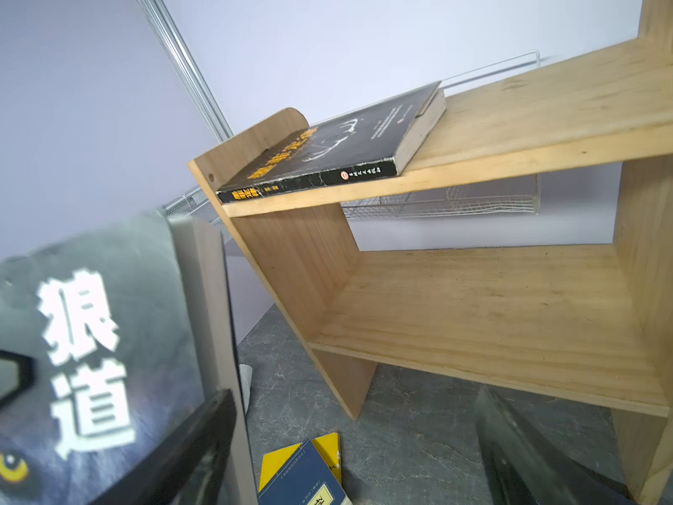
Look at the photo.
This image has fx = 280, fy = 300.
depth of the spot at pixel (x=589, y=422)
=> About 0.383m
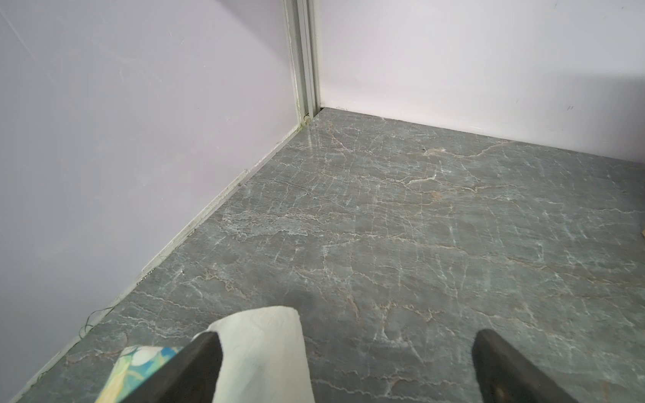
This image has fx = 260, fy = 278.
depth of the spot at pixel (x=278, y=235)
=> About 0.267m
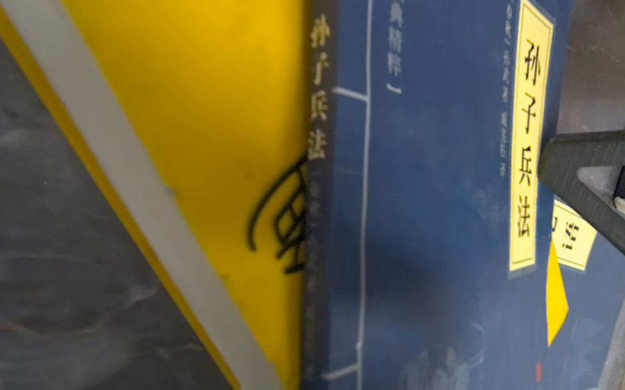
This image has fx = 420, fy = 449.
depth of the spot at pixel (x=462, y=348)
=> About 0.110m
